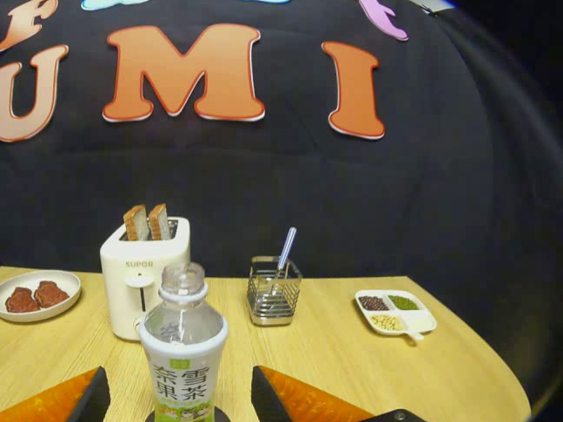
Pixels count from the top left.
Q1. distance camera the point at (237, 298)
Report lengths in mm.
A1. 549 mm

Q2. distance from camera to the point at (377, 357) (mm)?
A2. 372 mm

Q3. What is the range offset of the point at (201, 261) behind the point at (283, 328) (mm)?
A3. 183 mm

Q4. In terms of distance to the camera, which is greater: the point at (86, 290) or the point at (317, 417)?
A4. the point at (86, 290)

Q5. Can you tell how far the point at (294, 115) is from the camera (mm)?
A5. 618 mm

